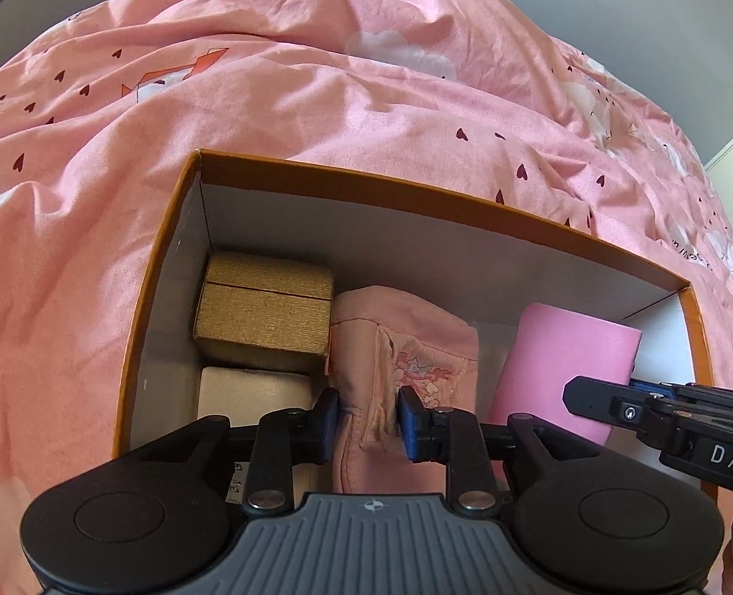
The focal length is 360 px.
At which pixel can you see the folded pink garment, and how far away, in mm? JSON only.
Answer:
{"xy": [405, 345], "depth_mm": 154}

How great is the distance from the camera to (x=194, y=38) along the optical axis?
26.8cm

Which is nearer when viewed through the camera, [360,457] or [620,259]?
[360,457]

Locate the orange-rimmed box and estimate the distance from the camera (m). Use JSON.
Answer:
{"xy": [422, 192], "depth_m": 0.128}

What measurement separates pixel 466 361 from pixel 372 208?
0.287 ft

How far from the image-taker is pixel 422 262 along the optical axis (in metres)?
0.172

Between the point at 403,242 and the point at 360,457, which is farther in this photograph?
the point at 403,242

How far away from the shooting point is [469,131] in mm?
264

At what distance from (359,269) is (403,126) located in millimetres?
139

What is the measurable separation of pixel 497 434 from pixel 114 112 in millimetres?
334

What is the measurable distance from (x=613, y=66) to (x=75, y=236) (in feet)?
5.813

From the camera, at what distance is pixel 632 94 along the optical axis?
0.698 metres

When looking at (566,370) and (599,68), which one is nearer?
(566,370)

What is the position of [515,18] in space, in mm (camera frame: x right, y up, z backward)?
(203, 390, -350)

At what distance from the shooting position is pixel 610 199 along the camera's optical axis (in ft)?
1.030

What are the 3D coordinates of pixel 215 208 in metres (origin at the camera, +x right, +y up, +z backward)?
(-0.060, 0.036, -0.132)

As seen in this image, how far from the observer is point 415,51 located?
0.355 metres

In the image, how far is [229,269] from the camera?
0.150 m

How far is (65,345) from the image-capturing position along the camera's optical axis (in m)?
0.149
